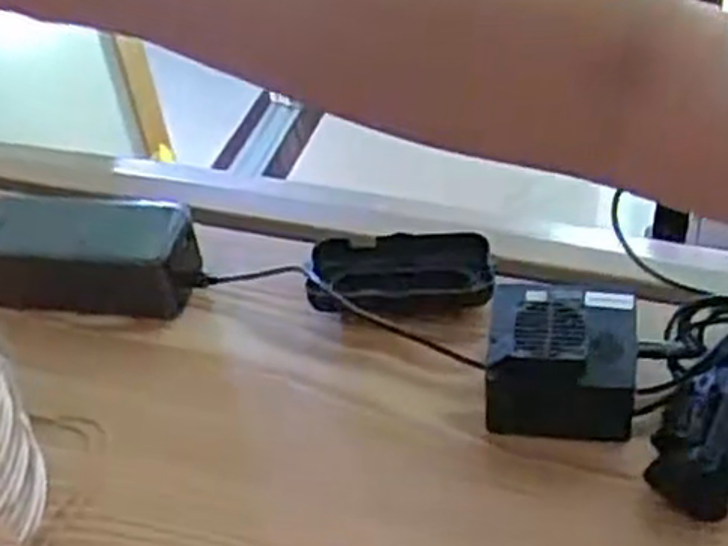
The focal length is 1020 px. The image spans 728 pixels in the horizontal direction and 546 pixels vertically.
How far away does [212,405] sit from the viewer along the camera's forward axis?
22.79 inches

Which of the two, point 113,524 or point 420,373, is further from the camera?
point 420,373

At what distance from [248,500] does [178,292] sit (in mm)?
153

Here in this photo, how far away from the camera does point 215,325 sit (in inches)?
24.40

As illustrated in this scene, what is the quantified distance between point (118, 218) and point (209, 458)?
0.168 metres

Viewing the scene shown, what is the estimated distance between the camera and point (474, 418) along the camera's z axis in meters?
0.552

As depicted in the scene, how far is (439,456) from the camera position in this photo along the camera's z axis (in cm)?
54.0

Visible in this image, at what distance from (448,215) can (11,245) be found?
0.282 m

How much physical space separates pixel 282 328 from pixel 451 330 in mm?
102

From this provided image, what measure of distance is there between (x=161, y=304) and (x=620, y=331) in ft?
0.899

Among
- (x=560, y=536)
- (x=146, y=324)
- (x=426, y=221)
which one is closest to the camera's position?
(x=560, y=536)

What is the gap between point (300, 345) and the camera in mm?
604

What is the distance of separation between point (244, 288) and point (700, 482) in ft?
0.951

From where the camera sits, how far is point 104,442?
566mm

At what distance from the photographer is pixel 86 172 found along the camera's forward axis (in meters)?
0.778

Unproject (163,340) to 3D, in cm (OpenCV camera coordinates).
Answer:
(-12.0, 4.0, 61.9)

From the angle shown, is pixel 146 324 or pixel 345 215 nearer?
pixel 146 324

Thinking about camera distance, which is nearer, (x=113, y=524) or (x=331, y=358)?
(x=113, y=524)

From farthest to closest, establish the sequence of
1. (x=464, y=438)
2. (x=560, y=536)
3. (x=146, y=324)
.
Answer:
(x=146, y=324), (x=464, y=438), (x=560, y=536)

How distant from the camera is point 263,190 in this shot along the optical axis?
2.382ft

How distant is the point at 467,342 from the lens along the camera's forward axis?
597 millimetres

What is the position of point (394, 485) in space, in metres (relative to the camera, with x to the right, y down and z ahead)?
(0.016, 0.109, 0.528)

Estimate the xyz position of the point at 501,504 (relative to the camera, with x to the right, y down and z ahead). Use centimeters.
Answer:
(6.9, 11.7, 51.3)
